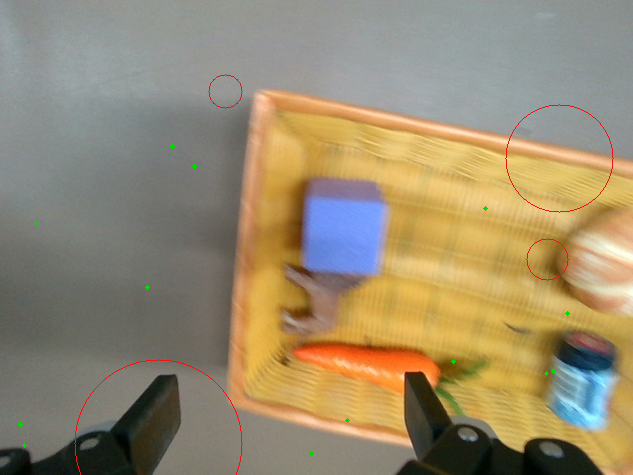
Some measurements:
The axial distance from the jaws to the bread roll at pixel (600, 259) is 14.8 cm.
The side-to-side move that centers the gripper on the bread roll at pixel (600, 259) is 24.3 cm to the right.
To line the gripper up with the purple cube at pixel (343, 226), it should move 3.1 cm to the right and 5.4 cm up.
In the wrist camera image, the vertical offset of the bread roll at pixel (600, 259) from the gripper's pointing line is 2.6 cm up.
